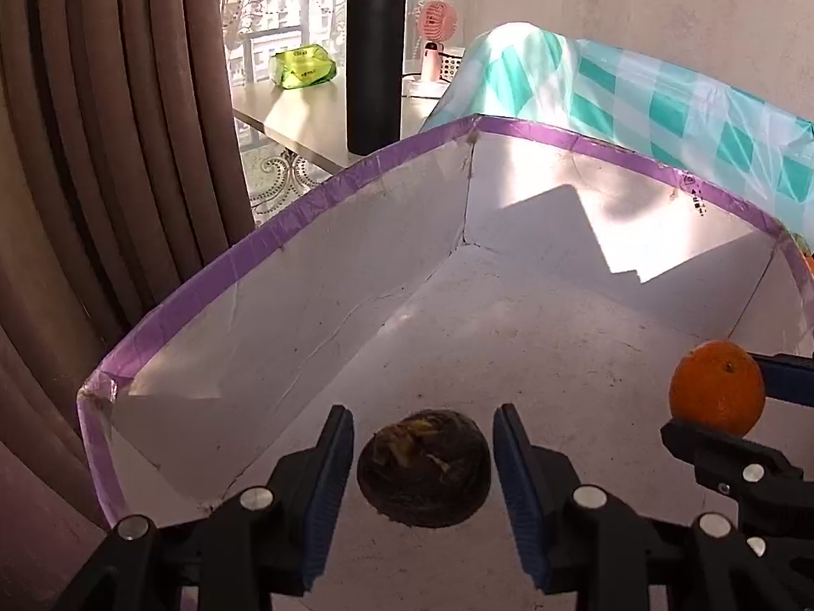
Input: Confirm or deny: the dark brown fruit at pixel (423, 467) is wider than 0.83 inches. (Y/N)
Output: Y
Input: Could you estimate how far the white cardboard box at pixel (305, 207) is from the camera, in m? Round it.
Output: Approx. 0.20 metres
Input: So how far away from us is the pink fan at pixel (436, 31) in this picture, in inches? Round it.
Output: Approx. 28 inches
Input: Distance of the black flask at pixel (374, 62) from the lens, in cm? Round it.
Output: Approx. 41 centimetres
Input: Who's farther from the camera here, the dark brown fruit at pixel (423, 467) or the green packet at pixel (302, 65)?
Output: The green packet
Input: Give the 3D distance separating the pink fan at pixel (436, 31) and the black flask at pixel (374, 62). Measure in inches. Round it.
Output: Approx. 16 inches
